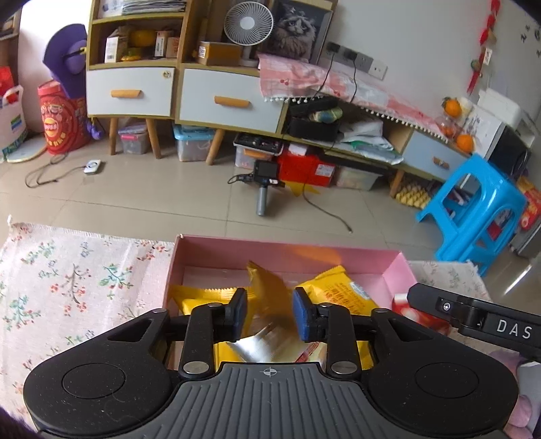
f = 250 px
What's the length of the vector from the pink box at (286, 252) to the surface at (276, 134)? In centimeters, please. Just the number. 74.1
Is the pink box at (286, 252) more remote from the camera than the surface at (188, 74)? nope
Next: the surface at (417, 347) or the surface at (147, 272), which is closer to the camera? surface at (417, 347)
